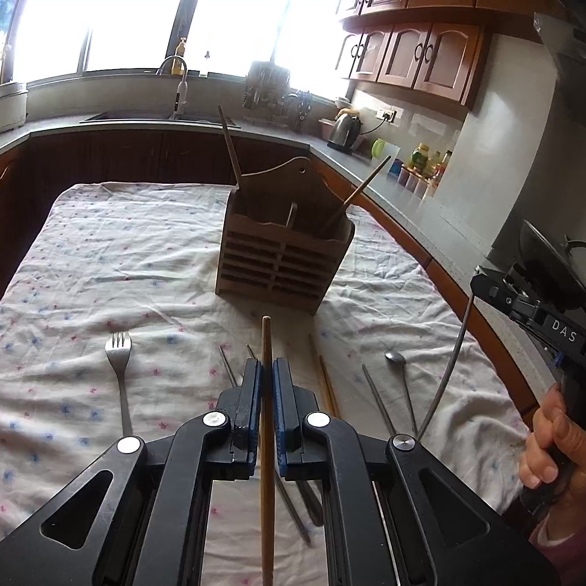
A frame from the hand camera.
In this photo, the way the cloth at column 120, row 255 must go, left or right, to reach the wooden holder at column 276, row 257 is right.
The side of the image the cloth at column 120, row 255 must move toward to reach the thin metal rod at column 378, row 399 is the right.
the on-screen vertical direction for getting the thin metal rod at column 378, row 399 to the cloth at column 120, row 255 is up
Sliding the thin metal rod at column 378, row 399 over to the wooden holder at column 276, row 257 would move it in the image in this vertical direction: up.
